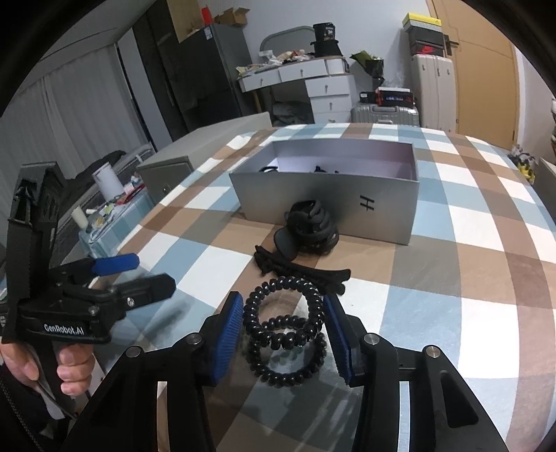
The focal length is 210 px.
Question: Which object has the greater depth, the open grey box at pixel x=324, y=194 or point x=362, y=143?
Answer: Point x=362, y=143

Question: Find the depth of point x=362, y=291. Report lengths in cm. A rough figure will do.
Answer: 15 cm

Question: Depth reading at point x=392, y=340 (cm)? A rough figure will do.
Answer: 12 cm

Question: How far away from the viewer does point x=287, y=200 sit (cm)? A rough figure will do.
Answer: 20 cm

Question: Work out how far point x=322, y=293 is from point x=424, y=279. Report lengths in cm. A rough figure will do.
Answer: 9 cm

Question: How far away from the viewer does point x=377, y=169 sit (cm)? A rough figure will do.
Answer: 23 cm

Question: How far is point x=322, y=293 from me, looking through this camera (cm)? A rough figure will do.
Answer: 15 cm

